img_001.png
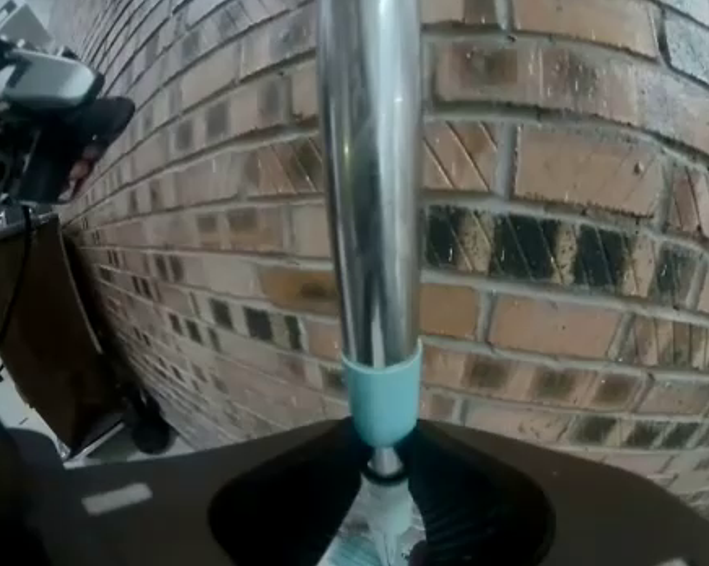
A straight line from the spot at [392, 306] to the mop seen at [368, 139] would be 47 mm long.
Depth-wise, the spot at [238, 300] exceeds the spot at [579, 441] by 147 mm.
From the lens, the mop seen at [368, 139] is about 61 mm away.
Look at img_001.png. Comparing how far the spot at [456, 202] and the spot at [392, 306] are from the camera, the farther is the spot at [456, 202].
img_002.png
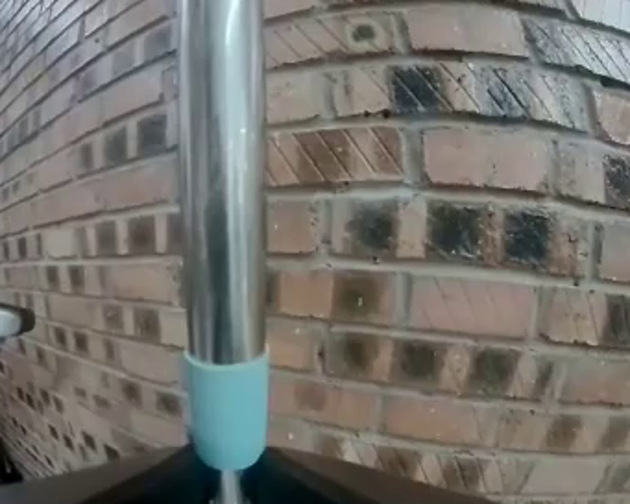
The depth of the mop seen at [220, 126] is 64 mm.
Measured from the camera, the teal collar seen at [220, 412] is 69 mm away.
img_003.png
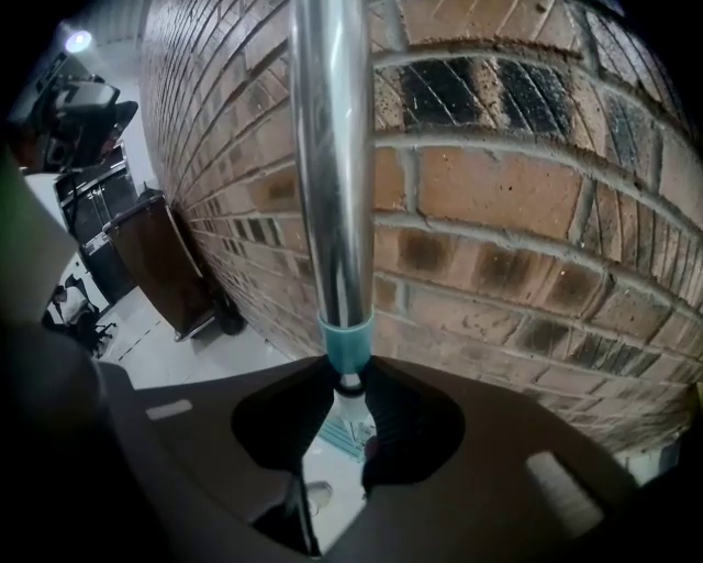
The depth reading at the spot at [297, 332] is 486 mm.
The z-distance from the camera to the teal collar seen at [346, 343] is 82 mm.
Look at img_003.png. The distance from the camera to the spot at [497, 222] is 89 mm.
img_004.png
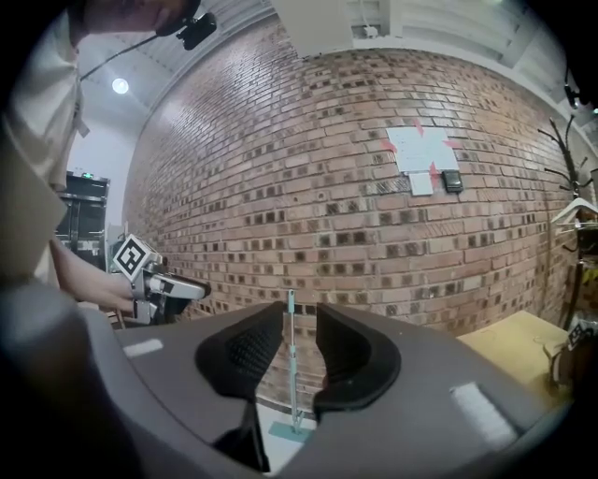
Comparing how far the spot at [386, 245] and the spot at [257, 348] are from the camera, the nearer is the spot at [257, 348].
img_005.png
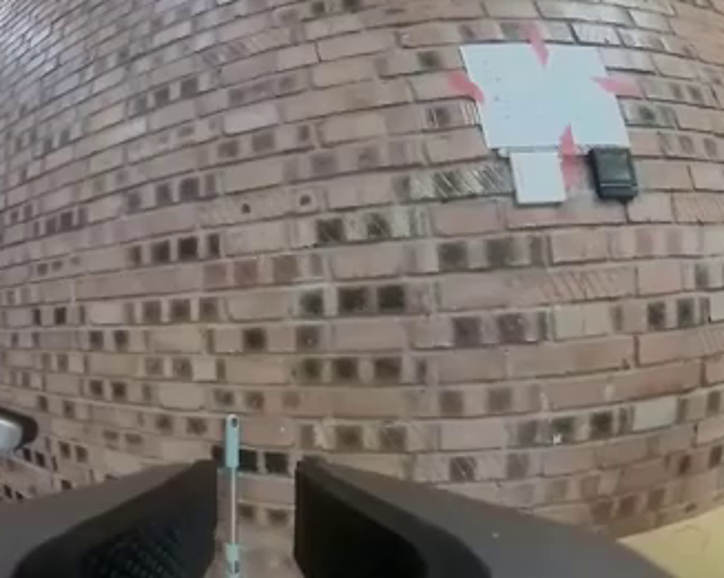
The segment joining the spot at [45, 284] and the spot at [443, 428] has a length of 974 mm.
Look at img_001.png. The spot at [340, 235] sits 73 mm from the camera.
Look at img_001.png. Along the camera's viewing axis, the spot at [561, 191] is 129 mm out.
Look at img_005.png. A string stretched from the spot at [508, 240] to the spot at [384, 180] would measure 231 mm.
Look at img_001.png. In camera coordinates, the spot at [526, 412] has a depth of 192 mm.
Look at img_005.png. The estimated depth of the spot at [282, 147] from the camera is 594 mm.
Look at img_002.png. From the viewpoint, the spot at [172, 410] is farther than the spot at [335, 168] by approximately 51 mm.
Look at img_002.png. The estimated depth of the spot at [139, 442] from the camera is 332 mm.
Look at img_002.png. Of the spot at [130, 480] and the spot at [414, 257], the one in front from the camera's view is the spot at [130, 480].
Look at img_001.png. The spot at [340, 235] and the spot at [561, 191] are 162 mm apart.
